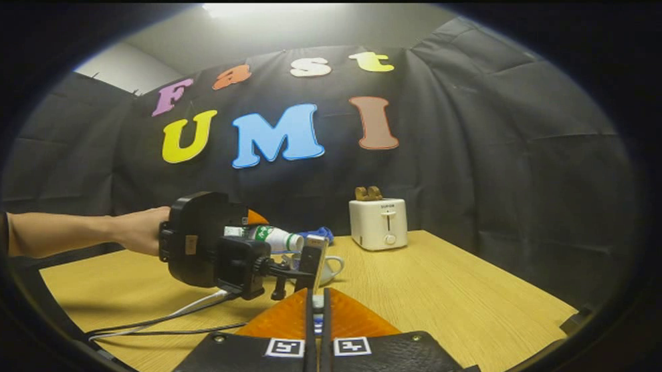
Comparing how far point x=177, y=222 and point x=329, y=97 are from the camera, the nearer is point x=177, y=222.
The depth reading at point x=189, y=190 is 0.717 meters.
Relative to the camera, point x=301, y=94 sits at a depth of 0.760 meters.
